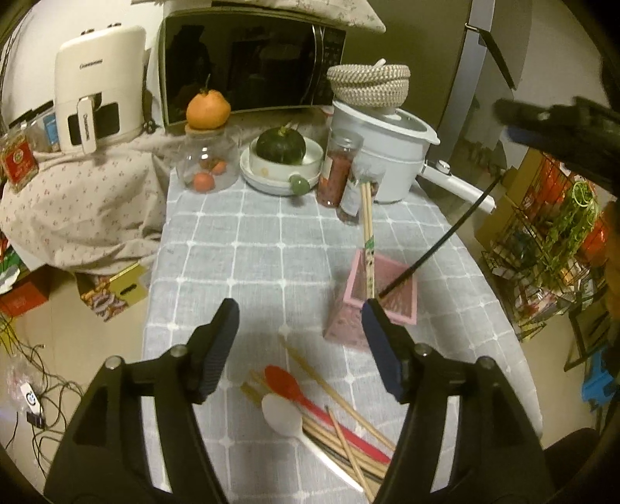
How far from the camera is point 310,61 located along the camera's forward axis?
1.468 feet

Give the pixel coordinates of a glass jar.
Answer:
(209, 163)

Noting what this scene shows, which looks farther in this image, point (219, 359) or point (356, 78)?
point (356, 78)

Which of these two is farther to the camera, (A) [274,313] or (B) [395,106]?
(B) [395,106]

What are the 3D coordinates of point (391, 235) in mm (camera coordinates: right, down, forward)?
(173, -15, 425)

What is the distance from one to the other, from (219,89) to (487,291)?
2.217 ft

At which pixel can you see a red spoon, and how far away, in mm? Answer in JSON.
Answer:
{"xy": [287, 382], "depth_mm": 224}

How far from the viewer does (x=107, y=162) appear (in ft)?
1.174

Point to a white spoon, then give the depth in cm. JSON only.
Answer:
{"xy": [283, 417], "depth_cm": 19.7}

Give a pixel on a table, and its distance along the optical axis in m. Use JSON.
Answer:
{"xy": [240, 248], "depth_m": 0.353}

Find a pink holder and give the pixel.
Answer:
(382, 299)

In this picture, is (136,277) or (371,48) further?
(371,48)

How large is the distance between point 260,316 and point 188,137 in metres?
0.335

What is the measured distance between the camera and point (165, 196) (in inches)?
18.75

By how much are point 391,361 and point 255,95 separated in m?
0.546

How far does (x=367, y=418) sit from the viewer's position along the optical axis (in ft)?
0.677

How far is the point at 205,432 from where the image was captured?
0.174 meters

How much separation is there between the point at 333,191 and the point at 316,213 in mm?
52

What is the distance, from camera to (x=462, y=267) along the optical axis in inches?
15.35

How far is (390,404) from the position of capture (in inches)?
8.63

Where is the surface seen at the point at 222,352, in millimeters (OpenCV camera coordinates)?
(-32, 45, 86)

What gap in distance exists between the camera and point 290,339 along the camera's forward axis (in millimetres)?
271
